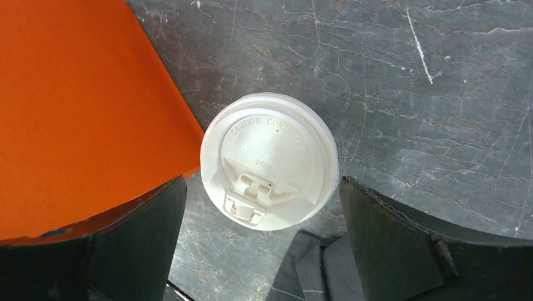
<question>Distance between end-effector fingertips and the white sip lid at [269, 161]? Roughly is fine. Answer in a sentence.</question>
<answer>The distance from the fingertips to the white sip lid at [269, 161] is 2 cm.</answer>
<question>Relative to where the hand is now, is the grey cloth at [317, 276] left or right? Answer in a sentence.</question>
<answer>From the hand's current position, the grey cloth at [317, 276] is to the right.</answer>
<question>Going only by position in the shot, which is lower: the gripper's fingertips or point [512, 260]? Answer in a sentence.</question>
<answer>Point [512, 260] is lower in the shot.</answer>
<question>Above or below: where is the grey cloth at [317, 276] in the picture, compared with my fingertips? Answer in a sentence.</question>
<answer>The grey cloth at [317, 276] appears below the fingertips in the picture.</answer>
